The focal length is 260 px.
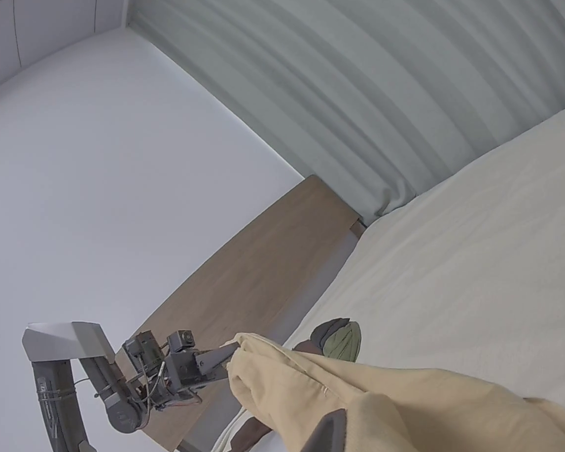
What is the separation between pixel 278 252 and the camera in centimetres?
124.7

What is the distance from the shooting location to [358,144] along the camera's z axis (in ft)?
4.220

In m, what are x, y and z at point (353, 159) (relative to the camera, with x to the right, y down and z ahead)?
(0.361, -0.360, 1.334)

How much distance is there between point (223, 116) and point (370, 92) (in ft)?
3.118

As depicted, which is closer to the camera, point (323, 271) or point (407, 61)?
point (407, 61)

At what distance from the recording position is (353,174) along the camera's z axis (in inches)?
54.49

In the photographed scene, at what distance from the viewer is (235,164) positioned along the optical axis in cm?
151.8

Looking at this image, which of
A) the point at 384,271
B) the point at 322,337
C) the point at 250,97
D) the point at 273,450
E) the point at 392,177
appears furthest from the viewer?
the point at 250,97

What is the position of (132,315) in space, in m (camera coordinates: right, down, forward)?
(-0.646, 0.340, 0.992)

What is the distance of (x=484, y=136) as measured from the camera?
850 mm

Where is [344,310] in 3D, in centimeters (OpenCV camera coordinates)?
(19.2, 26.8, 76.6)

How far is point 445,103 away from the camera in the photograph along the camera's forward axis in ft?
2.968

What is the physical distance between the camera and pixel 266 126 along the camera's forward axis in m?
1.537

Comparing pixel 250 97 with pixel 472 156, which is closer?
pixel 472 156

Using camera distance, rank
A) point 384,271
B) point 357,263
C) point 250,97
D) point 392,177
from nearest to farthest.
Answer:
1. point 384,271
2. point 357,263
3. point 392,177
4. point 250,97

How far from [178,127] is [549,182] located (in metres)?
1.700

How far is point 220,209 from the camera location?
53.38 inches

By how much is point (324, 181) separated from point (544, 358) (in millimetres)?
1454

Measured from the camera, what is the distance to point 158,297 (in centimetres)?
106.2

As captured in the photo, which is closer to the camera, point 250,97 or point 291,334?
point 291,334

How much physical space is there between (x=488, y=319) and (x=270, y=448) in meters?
0.491

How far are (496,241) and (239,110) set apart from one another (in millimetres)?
1581

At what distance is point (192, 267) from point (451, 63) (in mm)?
1376
